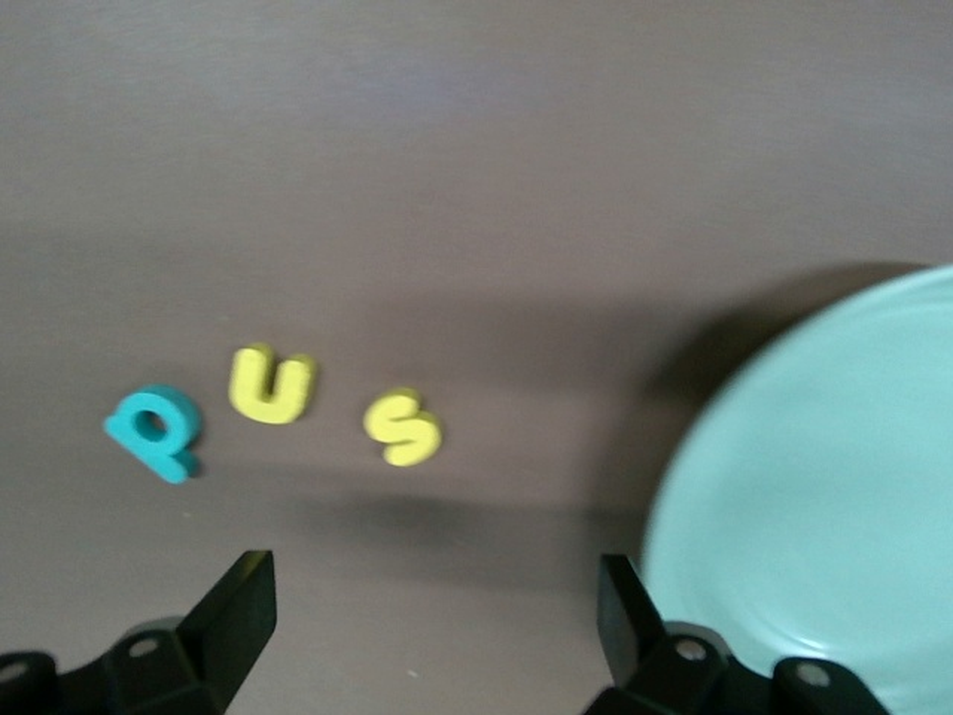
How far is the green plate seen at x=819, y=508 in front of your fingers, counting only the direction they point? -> 39 millimeters.
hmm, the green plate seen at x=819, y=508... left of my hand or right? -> Right.
